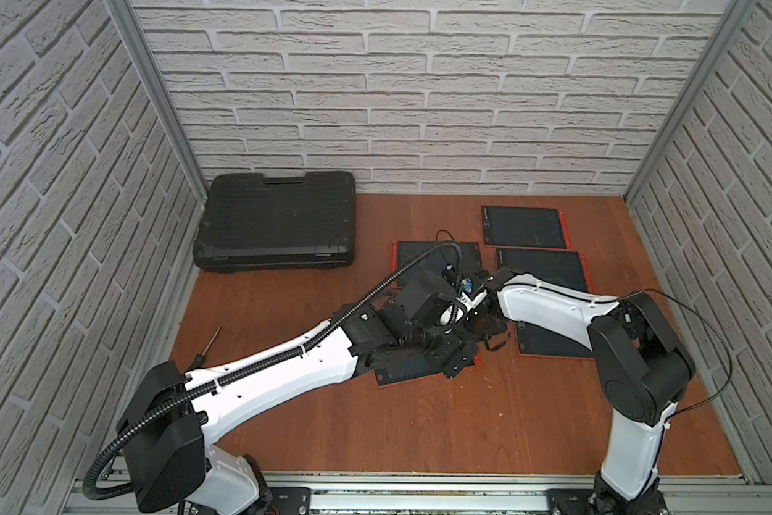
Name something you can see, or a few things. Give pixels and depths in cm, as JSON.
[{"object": "red tablet", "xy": [525, 226], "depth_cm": 116.1}, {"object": "red tablet", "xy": [443, 272], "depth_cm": 81.8}, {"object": "black plastic tool case", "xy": [248, 221], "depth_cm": 106.9}]
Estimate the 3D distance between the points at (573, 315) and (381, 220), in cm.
69.5
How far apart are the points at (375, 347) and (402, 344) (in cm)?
5.7
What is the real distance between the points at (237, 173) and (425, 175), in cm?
50.8
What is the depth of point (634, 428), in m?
0.55
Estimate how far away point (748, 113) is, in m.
0.86
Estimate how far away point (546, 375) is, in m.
0.92
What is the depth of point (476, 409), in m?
0.87
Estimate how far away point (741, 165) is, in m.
0.88
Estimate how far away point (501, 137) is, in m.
1.13
